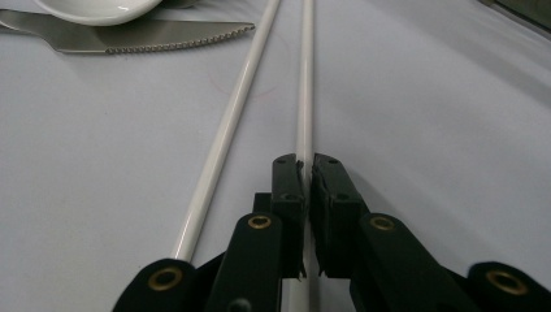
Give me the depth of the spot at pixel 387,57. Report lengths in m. 0.126 metres
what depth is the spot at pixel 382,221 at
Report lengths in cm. 6.7 centimetres
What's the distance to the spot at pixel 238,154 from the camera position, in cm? 11.7 centimetres
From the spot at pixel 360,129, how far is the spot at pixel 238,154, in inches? 2.0 inches
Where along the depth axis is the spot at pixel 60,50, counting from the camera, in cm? 13.6 centimetres
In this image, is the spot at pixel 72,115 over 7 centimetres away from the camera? yes
